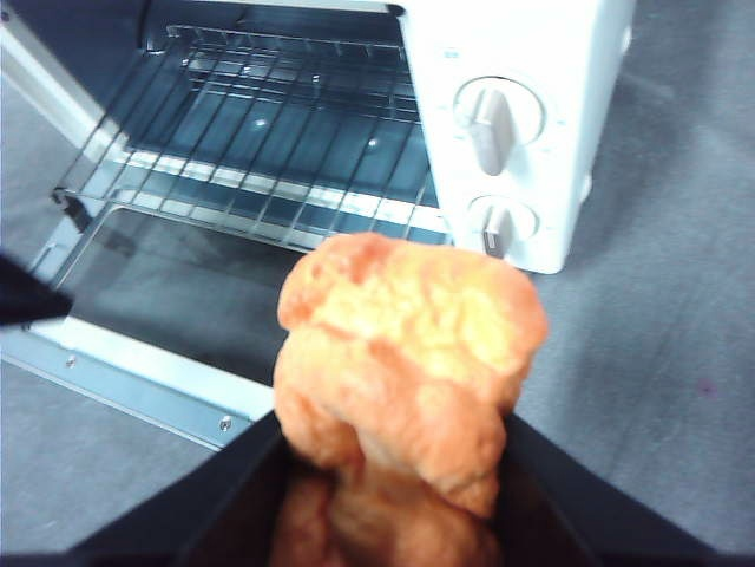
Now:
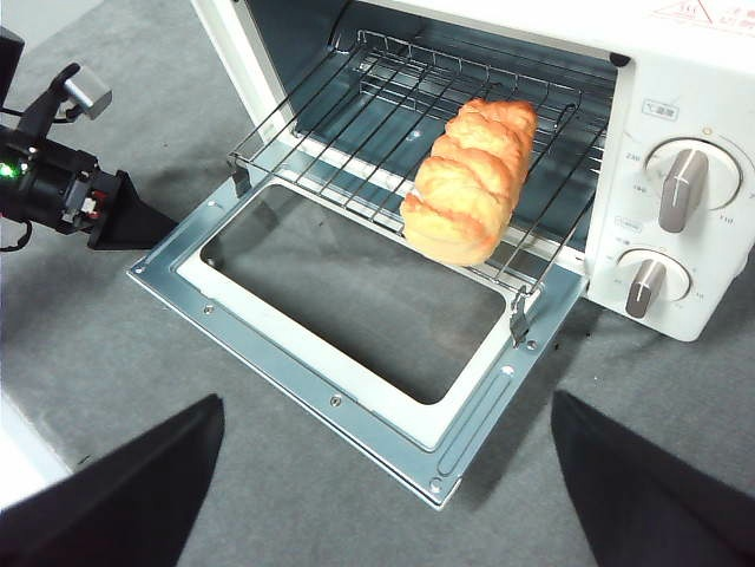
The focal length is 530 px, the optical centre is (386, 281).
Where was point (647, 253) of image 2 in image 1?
[488, 199]
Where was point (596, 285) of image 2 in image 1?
[459, 239]
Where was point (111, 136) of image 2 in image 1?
out of view
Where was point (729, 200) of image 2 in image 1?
[539, 130]
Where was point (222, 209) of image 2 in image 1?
[65, 249]
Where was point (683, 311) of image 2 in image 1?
[541, 246]
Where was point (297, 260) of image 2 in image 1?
[166, 283]
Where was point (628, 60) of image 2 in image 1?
[402, 10]
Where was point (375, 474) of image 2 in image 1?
hidden
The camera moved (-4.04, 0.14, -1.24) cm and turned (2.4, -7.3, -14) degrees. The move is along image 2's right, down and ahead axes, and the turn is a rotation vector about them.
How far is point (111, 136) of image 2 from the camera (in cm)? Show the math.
In image 1: out of view, so can't triangulate
Depth by eye ≈ 59.2 cm
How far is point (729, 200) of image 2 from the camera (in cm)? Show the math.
In image 1: (539, 130)
Lens distortion: small
Without the rotation = (539, 130) rotated by (-2.4, 7.3, 14) degrees = (644, 198)
Parallax in x = 644 − 729 = -85 px
Pixels from centre = 644 − 386 = 258 px
Depth = (focal length × move right − pixels from centre × move ahead) ÷ parallax = (530 × (-4.04) − 258 × (-1.24)) ÷ (-85) = (-2141.2 − (-319.92)) ÷ (-85) = -1821.28 ÷ (-85) = 21.4 cm
